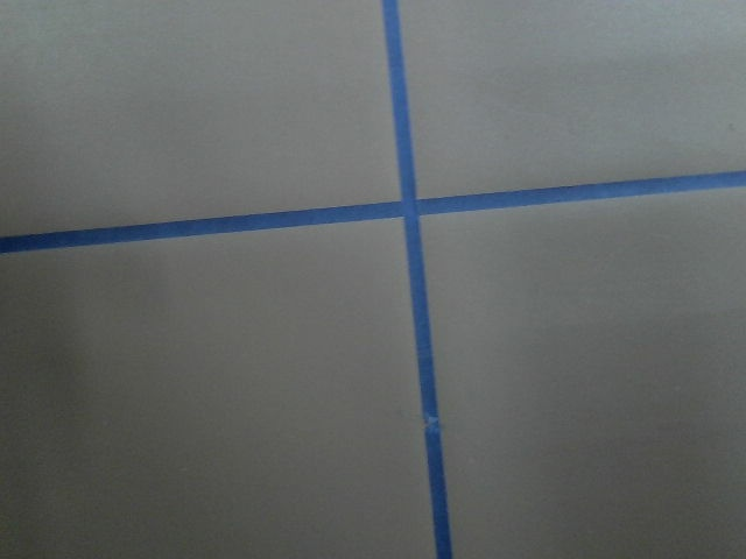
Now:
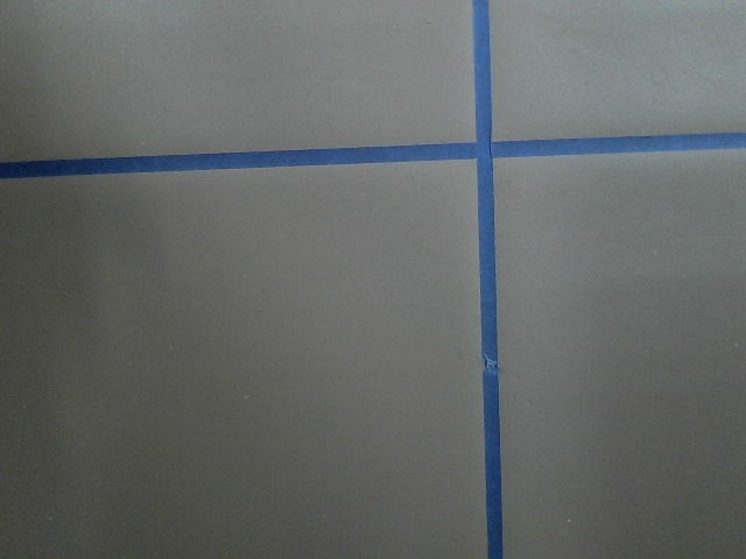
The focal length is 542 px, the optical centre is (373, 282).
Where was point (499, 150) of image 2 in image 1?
[424, 208]
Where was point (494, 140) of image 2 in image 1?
[419, 198]
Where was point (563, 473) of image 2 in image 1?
[512, 529]
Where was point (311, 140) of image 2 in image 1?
[237, 207]
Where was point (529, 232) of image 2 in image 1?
[460, 287]
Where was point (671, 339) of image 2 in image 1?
[610, 386]
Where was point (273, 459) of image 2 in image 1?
[215, 533]
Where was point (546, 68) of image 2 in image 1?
[465, 125]
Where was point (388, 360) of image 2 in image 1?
[327, 424]
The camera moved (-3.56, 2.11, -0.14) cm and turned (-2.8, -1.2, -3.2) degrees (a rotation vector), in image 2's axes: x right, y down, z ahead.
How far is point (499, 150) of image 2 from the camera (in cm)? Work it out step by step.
In image 1: (424, 208)
Lens distortion: small
With the camera's turn undone = (424, 208) rotated by (2.8, 1.2, 3.2) degrees = (441, 184)
Shift in x = 441 - 499 = -58 px
Pixels from centre = 441 - 373 = 68 px
Depth = (focal length * move right - pixels from centre * move ahead) / shift = (542 * (-3.56) - 68 * (-0.14)) / (-58) = (-1929.52 - (-9.52)) / (-58) = -1920 / (-58) = 33.1 cm
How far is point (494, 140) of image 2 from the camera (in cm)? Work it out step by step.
In image 1: (419, 198)
Lens distortion: small
With the camera's turn undone = (419, 198) rotated by (2.8, 1.2, 3.2) degrees = (436, 174)
Shift in x = 436 - 494 = -58 px
Pixels from centre = 436 - 373 = 63 px
Depth = (focal length * move right - pixels from centre * move ahead) / shift = (542 * (-3.56) - 63 * (-0.14)) / (-58) = (-1929.52 - (-8.82)) / (-58) = -1920.7 / (-58) = 33.1 cm
